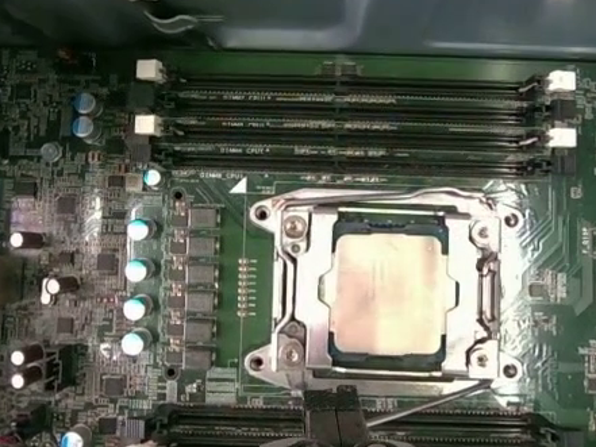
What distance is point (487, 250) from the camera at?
19.7 cm.
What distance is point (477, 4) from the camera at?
16.4 cm.
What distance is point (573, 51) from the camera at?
19.8 cm.
